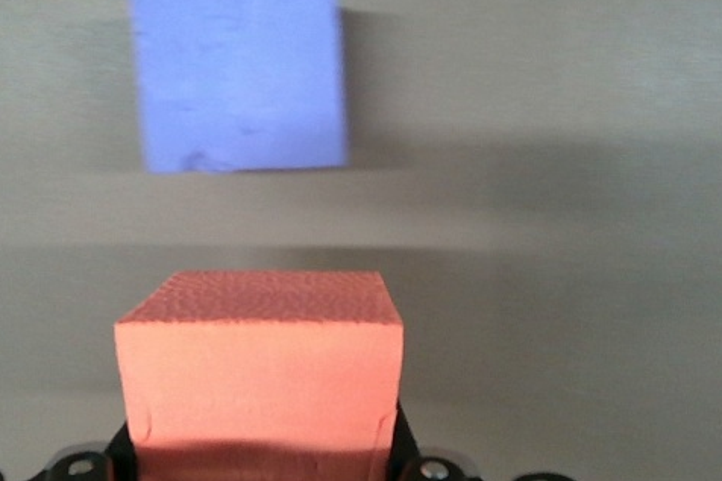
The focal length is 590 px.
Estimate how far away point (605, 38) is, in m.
0.228
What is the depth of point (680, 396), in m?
0.252
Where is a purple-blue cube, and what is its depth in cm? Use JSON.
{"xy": [238, 49], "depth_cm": 17.5}
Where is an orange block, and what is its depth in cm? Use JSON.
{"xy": [260, 375], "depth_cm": 12.1}
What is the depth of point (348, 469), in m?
0.126
